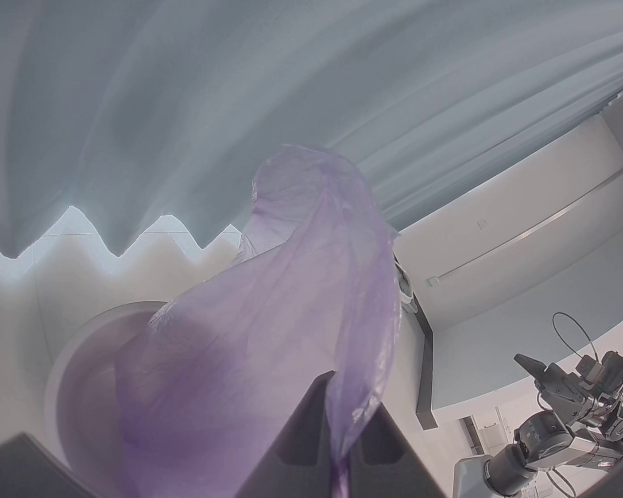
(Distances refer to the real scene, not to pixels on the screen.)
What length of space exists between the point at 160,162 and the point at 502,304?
8.464ft

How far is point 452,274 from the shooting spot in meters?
1.934

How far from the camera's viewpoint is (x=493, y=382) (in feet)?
3.022

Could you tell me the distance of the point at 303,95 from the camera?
1.142ft

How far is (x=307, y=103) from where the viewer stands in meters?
0.365

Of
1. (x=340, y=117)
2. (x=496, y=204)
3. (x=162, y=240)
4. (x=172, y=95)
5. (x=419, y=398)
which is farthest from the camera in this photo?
(x=496, y=204)

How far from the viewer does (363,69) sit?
1.064ft

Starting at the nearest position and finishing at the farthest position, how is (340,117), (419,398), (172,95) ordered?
1. (172,95)
2. (340,117)
3. (419,398)

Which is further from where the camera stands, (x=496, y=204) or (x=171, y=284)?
(x=496, y=204)

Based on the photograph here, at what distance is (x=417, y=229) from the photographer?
2.022m

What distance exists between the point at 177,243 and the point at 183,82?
433 mm

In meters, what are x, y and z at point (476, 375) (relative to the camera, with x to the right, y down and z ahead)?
(0.991, 0.774, 1.066)

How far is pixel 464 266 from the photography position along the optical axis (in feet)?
6.164

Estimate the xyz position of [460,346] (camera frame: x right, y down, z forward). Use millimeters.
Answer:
(1168, 776, 1497)

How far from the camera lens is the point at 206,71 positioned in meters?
0.242

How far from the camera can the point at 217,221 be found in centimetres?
55.0

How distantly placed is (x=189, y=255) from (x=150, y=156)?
1.086 ft

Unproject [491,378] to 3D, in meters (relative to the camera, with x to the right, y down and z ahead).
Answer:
(1.013, 0.745, 0.959)

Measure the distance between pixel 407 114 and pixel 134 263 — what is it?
0.708 meters

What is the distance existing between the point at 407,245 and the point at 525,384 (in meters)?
1.508

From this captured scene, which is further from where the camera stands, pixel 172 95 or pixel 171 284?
pixel 171 284

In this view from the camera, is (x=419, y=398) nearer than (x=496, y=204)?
Yes

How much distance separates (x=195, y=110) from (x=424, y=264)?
7.162ft
